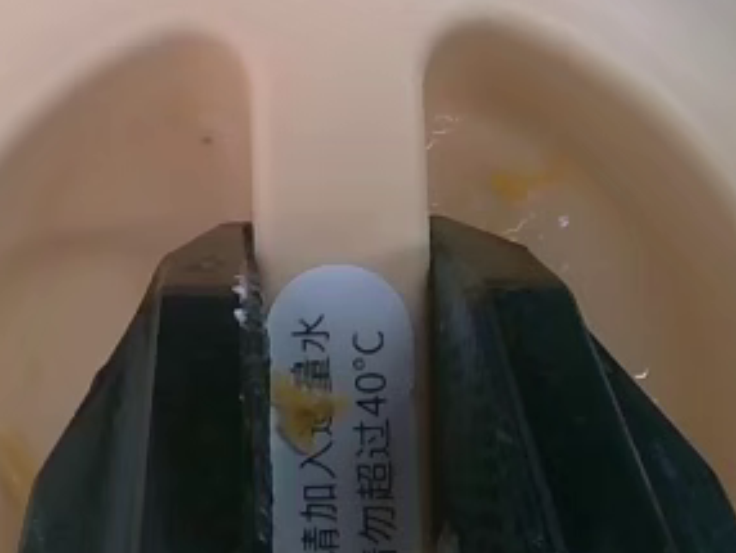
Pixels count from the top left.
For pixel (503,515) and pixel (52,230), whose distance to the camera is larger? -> pixel (52,230)
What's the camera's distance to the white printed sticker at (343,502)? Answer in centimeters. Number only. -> 8.5
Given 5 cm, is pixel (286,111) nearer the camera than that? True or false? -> false
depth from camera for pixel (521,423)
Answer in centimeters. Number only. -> 7.0
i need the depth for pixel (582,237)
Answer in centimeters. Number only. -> 11.6
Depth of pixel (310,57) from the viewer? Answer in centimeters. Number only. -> 9.8
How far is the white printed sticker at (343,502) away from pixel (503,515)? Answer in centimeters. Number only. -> 1.9
